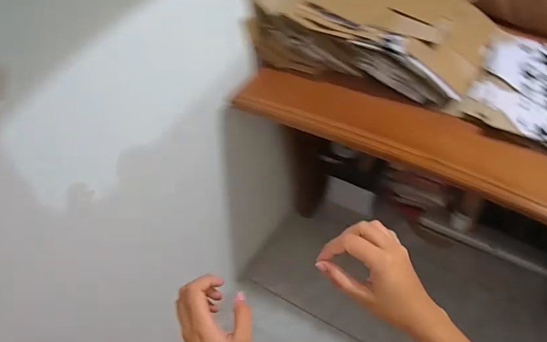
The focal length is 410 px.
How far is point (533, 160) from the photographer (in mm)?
769

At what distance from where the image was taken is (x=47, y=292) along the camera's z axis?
801 mm

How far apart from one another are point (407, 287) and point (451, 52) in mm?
782

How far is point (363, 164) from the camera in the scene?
151.7 centimetres

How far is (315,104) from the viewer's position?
1052mm

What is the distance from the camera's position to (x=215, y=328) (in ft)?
1.185

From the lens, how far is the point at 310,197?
161.1 cm

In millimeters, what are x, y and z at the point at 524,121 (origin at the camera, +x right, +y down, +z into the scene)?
(574, -128, 808)

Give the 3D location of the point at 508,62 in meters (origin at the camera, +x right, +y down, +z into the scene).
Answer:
(0.629, -0.312, 0.946)

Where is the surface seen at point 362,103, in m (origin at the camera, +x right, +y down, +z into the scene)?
(0.224, -0.174, 1.011)

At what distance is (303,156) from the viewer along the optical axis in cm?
149.1

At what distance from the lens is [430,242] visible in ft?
4.929

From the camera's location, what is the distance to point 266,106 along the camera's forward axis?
1073 mm
